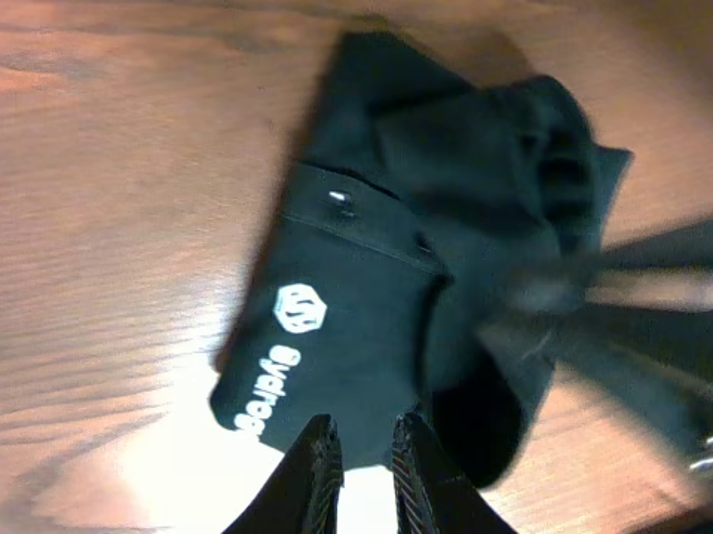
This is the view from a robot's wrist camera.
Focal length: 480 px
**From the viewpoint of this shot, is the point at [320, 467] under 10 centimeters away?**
yes

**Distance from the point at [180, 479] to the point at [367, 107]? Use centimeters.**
23.3 centimeters

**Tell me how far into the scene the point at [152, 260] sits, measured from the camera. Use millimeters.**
259 millimeters

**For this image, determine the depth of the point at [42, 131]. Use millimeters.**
241 millimeters

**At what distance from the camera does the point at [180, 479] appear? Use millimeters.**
279 millimeters

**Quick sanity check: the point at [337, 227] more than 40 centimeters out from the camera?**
no

